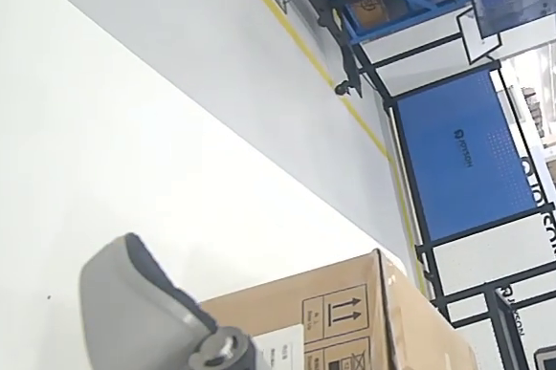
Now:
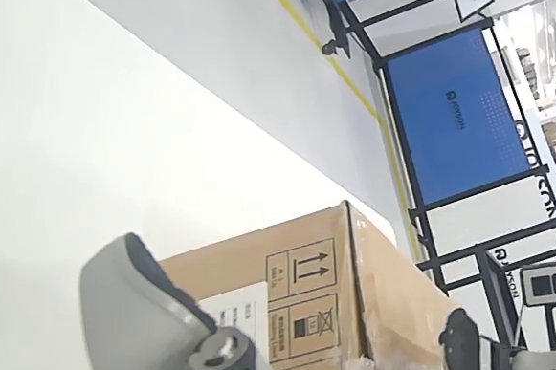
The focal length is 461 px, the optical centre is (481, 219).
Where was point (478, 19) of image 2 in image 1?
[486, 61]
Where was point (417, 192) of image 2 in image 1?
[424, 228]
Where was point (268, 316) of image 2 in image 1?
[304, 358]
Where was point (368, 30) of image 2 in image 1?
[380, 71]
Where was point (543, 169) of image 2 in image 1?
[548, 206]
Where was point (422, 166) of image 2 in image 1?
[429, 203]
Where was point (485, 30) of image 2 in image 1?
[493, 71]
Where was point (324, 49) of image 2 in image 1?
[338, 89]
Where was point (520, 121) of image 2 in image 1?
[525, 159]
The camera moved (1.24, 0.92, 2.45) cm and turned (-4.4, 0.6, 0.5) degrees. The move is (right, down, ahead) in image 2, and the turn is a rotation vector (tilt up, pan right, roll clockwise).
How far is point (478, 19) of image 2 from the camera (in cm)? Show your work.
Same point in image 1: (486, 61)
Lens distortion: small
With the camera's turn undone = (486, 61) rotated by (4.4, -0.6, -0.5) degrees = (480, 20)
Shift in x = 480 − 478 = 2 px, too small to triangulate
Depth ≈ 370.0 cm
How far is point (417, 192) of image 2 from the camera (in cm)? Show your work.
Same point in image 1: (424, 228)
Lens distortion: small
With the camera's turn undone = (424, 228) rotated by (4.4, -0.6, -0.5) degrees = (419, 193)
Shift in x = 419 − 417 = 2 px, too small to triangulate
Depth ≈ 359.1 cm
